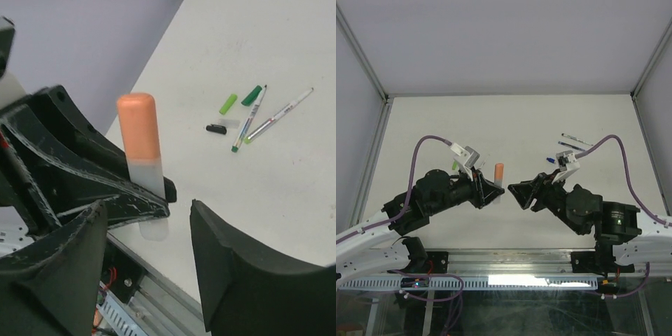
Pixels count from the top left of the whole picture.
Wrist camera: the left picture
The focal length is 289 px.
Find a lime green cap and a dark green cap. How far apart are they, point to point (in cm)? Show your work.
Lime green cap: pixel (229, 103), depth ≈ 53.3 cm
Dark green cap: pixel (252, 95), depth ≈ 50.7 cm
Gap in the image plane ≈ 3.5 cm
Depth gap = 53.3 - 50.7 = 2.6 cm
Distance = √(gap in the image plane² + depth gap²) = √(3.5² + 2.6²) = 4.4 cm
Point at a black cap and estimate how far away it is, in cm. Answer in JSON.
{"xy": [216, 129], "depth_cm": 52.5}
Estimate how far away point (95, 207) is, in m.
0.13
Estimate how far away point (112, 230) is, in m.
0.60
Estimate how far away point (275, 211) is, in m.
0.41
